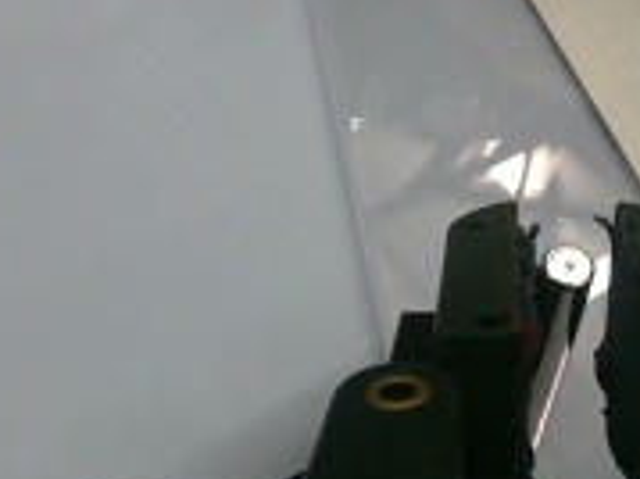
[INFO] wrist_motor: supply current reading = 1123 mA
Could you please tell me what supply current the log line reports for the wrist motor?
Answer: 1123 mA
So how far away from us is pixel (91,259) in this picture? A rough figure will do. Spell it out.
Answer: Eighteen centimetres
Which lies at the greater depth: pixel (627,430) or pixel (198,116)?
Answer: Pixel (198,116)
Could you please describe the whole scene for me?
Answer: A pale grey-blue surface fills most of the left side, with a clear, shiny plastic sheet or sleeve lying on the right. Part of a flat, pale item shows in the upper right corner. A dark gripper reaches in from the lower right, and a small round whitish shape is visible between its jaws.
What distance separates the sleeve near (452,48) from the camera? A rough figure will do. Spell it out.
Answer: Twenty-one centimetres
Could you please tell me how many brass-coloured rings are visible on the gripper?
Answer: There is one brass-coloured ring visible.
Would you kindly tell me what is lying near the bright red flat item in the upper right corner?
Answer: The flat item in the upper right corner is beige rather than bright red, and a clear, shiny plastic sheet or sleeve lies beside it.
